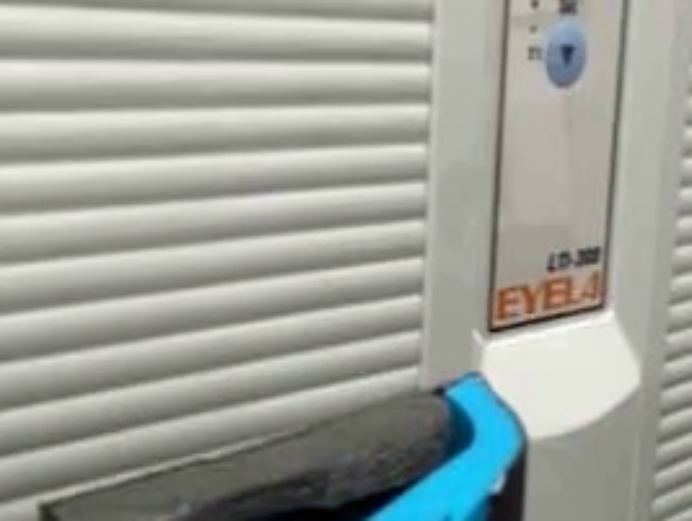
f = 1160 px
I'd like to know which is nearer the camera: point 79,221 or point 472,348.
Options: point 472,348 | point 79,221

point 79,221

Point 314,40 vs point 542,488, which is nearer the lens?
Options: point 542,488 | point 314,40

point 314,40

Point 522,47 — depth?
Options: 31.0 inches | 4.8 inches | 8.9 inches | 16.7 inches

8.9 inches

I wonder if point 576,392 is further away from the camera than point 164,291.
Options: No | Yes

Yes

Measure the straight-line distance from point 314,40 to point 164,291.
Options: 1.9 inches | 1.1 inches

1.9 inches

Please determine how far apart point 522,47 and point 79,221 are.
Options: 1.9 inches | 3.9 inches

3.9 inches

